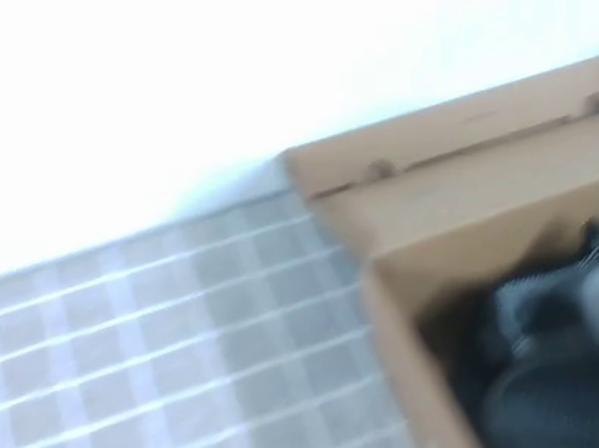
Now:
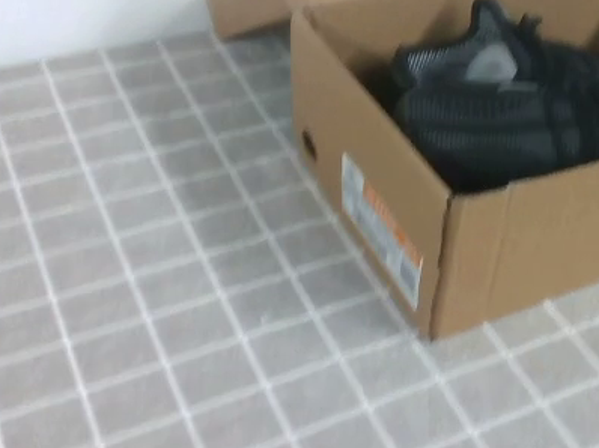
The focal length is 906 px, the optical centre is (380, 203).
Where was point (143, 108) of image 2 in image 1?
[215, 314]
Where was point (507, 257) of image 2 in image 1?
out of view
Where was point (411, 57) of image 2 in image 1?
[508, 287]
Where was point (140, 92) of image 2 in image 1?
[213, 289]
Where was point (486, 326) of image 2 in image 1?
out of view
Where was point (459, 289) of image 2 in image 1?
out of view
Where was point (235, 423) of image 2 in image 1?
out of view
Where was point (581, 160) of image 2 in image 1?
out of view
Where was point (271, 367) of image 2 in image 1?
out of view
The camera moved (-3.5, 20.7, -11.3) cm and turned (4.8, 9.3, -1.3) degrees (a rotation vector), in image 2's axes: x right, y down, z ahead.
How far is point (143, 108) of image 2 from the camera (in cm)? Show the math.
Match in image 1: (215, 314)
Lens distortion: small
With the camera's turn undone = (215, 314) rotated by (-4.8, -9.3, 1.3) degrees = (50, 393)
Disparity in y = 393 − 108 = 285 px
Pixels from centre = 393 − 203 = 190 px
Depth = (focal length × move down − pixels from centre × move ahead) / disparity = (906 × 20.7 − 190 × (-11.3)) / 285 = (18754.2 − (-2147)) / 285 = 20901.2 / 285 = 73.3 cm
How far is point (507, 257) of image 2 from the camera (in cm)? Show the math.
Match in image 1: out of view, so can't triangulate
Estimated depth ≈ 54.0 cm
